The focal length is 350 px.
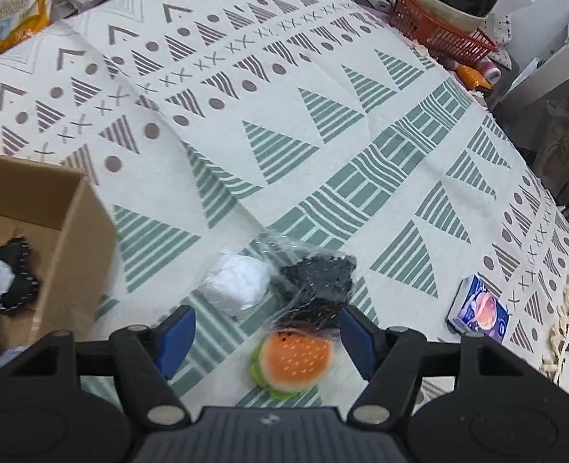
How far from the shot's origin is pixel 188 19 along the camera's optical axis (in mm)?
378

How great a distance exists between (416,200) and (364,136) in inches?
3.47

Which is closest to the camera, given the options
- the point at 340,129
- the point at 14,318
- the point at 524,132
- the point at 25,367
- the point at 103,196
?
the point at 25,367

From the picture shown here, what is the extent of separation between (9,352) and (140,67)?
0.314 metres

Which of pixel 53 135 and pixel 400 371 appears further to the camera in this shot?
pixel 53 135

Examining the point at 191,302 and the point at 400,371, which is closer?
the point at 400,371

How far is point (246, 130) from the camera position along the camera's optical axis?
0.332 m

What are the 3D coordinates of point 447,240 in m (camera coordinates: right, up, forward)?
(0.167, -0.010, 0.331)

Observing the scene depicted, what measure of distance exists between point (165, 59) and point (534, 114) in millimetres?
885

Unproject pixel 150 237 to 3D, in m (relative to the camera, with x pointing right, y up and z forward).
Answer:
(-0.107, -0.005, 0.267)

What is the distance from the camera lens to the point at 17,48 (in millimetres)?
304

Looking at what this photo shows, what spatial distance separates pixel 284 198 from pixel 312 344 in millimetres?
131

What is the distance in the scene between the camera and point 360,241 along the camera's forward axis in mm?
299

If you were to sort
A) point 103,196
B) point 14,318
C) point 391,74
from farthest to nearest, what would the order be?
point 391,74 → point 103,196 → point 14,318

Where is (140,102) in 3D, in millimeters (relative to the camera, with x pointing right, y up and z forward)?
(-136, 123, 297)

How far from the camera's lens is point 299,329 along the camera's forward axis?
0.742ft

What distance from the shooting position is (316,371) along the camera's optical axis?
22.4 cm

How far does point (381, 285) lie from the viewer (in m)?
0.289

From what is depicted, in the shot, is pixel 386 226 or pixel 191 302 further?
pixel 386 226

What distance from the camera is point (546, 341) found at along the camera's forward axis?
33.6 cm

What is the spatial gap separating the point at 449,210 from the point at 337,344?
198 mm

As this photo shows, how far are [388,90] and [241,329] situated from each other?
1.120ft

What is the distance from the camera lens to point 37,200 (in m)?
0.205
